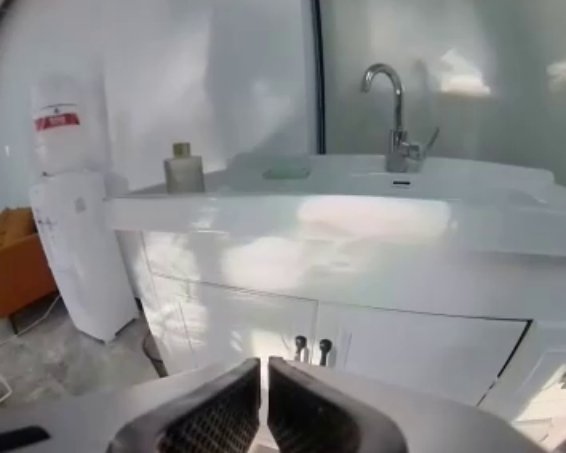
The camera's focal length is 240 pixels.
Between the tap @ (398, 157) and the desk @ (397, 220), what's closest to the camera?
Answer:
Closer: the desk
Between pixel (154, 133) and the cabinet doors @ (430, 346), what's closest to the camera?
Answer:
Closer: the cabinet doors @ (430, 346)
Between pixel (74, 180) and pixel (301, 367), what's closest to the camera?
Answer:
Closer: pixel (301, 367)
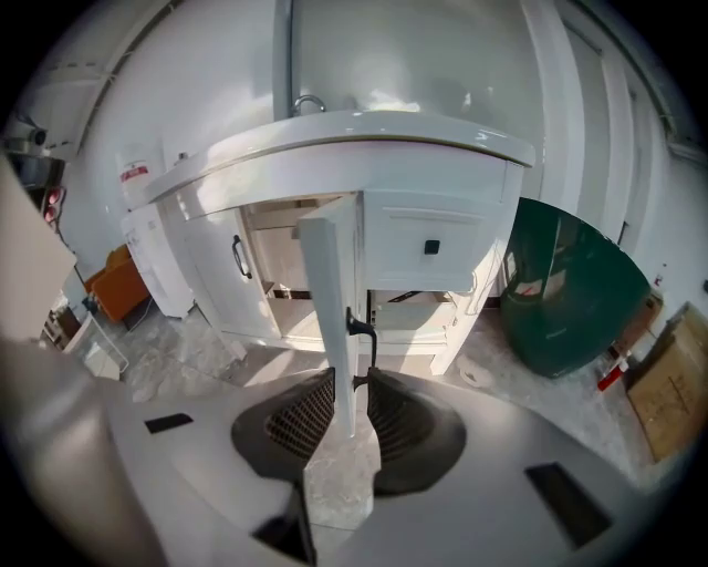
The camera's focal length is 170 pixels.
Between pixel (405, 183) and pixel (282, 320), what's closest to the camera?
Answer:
Closer: pixel (405, 183)
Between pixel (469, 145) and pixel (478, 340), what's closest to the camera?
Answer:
Closer: pixel (469, 145)
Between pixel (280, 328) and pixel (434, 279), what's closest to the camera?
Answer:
Closer: pixel (434, 279)
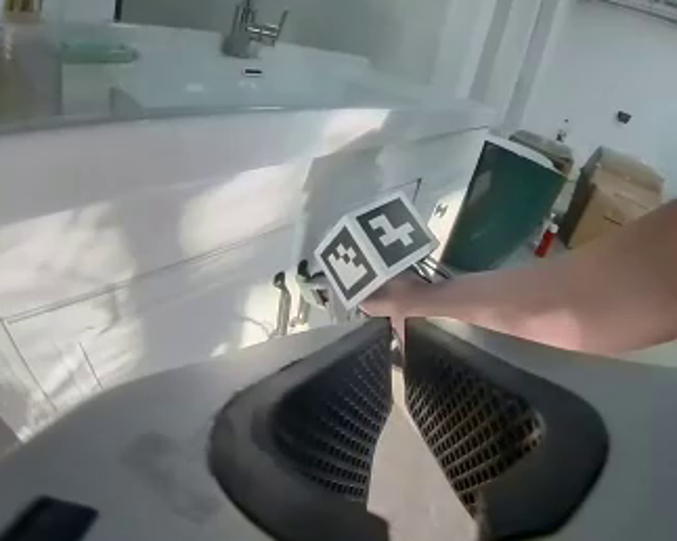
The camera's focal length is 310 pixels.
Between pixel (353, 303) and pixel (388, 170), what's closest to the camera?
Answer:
Closer: pixel (353, 303)
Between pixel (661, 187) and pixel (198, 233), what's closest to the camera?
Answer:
Closer: pixel (198, 233)
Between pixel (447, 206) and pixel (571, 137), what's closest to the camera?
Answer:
Closer: pixel (447, 206)
